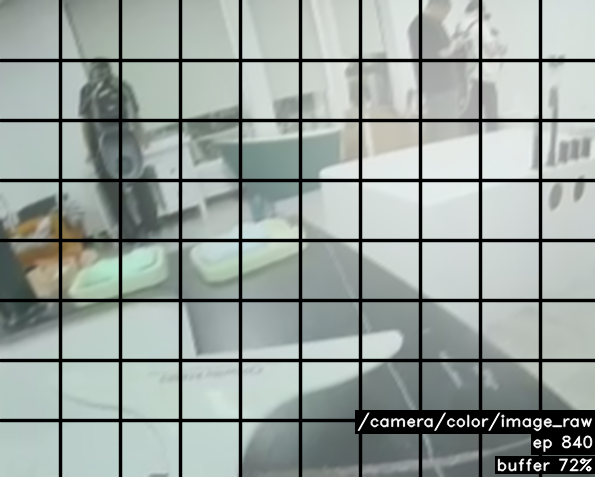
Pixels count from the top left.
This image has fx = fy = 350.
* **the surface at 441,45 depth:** 2.8 meters.
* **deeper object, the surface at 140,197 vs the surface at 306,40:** The surface at 306,40.
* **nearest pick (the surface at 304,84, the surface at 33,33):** The surface at 33,33.
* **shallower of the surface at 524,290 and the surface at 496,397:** The surface at 496,397.
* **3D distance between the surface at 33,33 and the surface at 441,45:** 3.6 meters.
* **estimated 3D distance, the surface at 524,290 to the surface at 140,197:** 2.8 meters.
